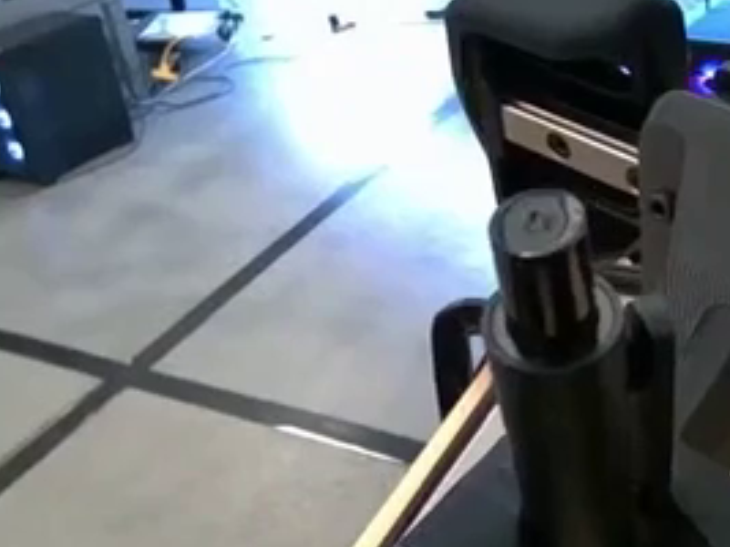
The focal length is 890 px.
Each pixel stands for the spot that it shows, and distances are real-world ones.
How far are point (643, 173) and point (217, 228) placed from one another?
2.791 m

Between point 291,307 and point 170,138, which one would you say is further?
point 170,138

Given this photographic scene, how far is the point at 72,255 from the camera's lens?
2879 mm

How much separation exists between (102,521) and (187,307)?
0.772 metres

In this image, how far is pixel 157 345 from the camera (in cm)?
236.2

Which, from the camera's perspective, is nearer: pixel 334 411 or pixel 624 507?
pixel 624 507

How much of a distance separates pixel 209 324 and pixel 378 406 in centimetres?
62.1

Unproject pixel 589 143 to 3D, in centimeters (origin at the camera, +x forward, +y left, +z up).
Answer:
(16.8, -4.4, 2.5)

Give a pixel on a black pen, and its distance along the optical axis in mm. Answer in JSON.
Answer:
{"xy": [542, 444], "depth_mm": 72}

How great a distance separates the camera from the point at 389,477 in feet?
5.926

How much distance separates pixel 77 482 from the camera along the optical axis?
1957 mm

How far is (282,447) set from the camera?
1.939 metres

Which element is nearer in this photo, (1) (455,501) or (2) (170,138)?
(1) (455,501)

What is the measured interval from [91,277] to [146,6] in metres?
2.568

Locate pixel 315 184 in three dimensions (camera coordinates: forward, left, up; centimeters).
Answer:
(307.0, 15.3, 29.7)

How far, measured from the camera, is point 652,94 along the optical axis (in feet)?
0.534

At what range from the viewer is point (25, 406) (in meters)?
2.228

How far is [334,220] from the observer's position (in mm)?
2832
